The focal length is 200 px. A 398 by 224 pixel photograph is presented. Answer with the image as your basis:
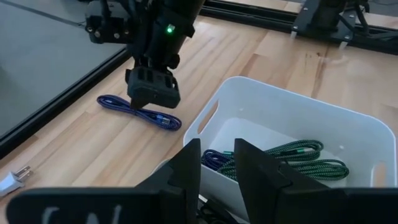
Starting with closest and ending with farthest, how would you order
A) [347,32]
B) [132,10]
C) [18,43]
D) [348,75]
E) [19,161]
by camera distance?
[132,10] → [19,161] → [348,75] → [347,32] → [18,43]

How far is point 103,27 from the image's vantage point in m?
0.210

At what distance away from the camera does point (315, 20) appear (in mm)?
449

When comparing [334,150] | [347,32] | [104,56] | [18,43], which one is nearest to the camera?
[334,150]

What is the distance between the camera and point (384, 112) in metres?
0.324

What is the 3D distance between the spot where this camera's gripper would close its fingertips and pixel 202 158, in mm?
157

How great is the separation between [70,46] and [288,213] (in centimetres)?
265.4

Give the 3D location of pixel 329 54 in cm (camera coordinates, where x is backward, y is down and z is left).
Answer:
(-42.8, -12.7, -27.7)

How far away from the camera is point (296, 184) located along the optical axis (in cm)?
6.0

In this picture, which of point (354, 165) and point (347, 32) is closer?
point (354, 165)

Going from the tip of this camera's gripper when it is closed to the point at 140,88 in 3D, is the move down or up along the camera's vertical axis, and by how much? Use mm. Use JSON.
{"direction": "up", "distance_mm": 44}

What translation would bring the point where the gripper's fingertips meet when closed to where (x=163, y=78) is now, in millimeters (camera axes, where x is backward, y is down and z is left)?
(-112, -58, 51)

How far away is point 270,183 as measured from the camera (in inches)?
2.53

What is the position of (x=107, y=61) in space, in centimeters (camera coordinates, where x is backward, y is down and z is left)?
(-43.2, -11.3, 20.1)

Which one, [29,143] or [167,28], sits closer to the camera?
[167,28]

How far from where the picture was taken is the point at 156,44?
0.232 meters

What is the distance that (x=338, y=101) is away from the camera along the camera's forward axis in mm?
345

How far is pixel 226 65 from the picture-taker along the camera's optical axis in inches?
16.69

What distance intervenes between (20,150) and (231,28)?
1.655 feet

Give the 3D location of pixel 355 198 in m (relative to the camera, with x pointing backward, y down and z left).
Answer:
(-0.035, 0.015, -0.028)

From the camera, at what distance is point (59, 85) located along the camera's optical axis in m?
1.756

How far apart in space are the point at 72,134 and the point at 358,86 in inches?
20.02

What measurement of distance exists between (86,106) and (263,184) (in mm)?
383

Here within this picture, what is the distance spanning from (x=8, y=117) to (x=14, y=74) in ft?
1.985

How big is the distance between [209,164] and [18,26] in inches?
134.93

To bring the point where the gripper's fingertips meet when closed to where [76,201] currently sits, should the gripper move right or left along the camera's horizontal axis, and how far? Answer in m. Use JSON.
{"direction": "left", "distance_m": 0.032}

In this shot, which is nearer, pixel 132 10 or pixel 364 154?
pixel 132 10
